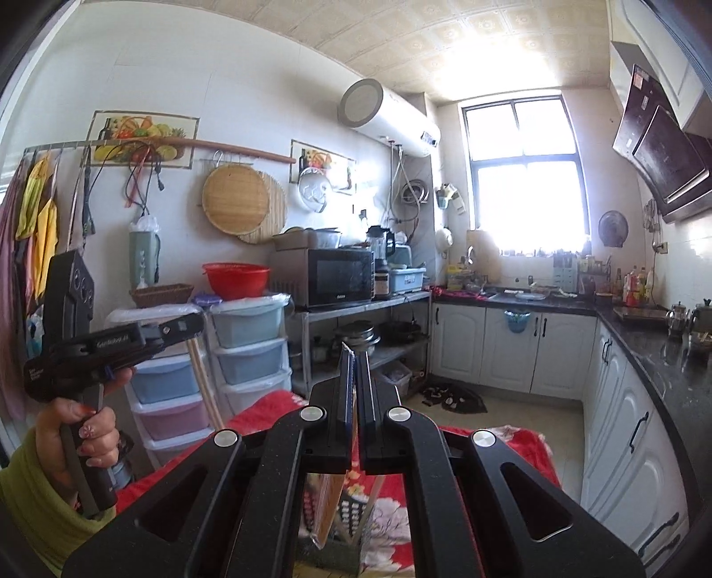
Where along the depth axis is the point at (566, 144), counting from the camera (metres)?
1.6 m
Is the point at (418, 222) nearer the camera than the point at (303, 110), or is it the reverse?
the point at (303, 110)
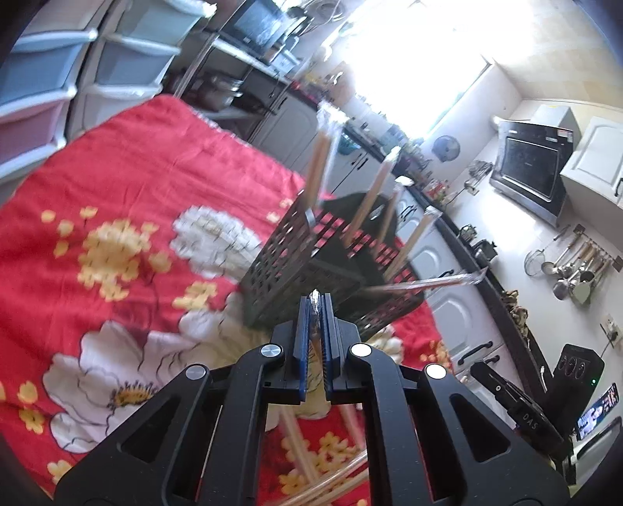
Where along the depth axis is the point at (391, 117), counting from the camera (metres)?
2.1 m
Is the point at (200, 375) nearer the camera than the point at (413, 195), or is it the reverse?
the point at (200, 375)
